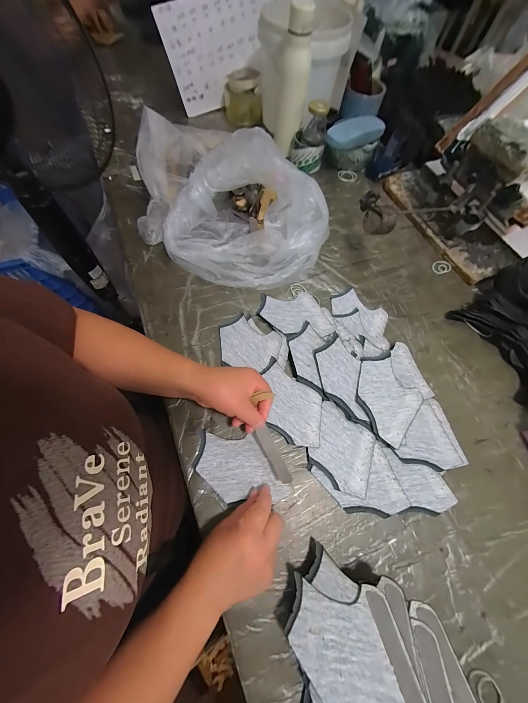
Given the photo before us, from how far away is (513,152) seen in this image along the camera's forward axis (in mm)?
408

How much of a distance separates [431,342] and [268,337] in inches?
11.91

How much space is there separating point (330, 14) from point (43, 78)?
70.4cm

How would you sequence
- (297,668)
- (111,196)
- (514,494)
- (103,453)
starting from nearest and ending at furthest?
(103,453), (297,668), (514,494), (111,196)

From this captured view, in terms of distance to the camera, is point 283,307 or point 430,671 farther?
point 283,307

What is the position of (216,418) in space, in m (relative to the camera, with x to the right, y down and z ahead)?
(-0.074, 0.103, 0.377)

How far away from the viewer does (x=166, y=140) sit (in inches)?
19.45

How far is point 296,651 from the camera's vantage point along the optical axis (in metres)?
0.250

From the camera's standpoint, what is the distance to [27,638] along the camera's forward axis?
0.501ft

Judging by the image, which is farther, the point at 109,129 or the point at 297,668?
the point at 109,129

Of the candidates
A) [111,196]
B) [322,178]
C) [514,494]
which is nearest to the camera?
[514,494]

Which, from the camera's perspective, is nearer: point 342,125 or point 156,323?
point 156,323

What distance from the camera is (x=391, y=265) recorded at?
0.528m

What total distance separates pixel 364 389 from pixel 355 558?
223mm

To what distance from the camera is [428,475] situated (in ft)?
1.165

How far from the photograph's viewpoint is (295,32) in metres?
0.467

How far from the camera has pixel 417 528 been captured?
33.2cm

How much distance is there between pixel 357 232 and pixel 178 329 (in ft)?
1.498

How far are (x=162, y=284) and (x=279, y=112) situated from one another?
538 millimetres

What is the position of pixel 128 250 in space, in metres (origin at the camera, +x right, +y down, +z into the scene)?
(-0.276, -0.207, 0.500)

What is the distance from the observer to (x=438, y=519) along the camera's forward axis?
33.6 centimetres

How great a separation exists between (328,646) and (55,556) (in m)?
0.276

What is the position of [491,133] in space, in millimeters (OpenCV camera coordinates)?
(402, -385, 433)
